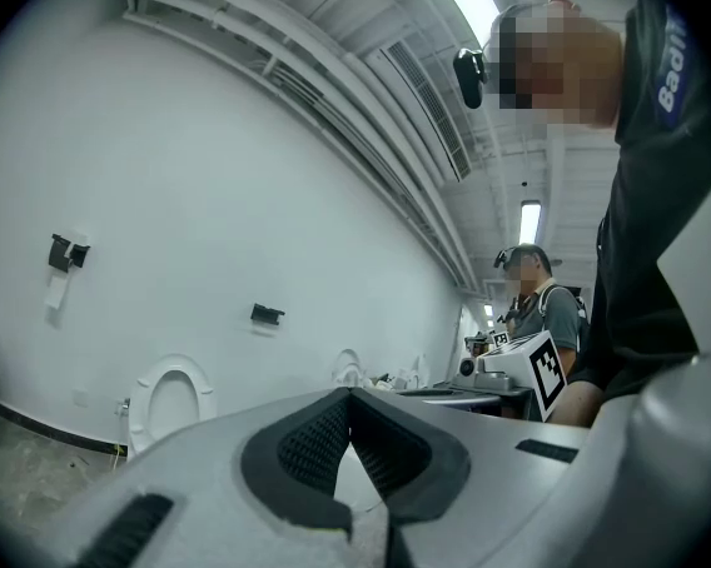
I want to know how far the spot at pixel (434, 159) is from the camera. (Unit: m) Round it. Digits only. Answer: 1.44
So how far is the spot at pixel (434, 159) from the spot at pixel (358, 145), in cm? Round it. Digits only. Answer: 67
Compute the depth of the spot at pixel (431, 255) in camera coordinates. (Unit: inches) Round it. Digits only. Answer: 111
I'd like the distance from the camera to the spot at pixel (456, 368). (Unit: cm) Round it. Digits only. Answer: 437
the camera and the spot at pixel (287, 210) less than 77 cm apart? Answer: no
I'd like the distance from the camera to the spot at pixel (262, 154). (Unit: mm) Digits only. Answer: 1014
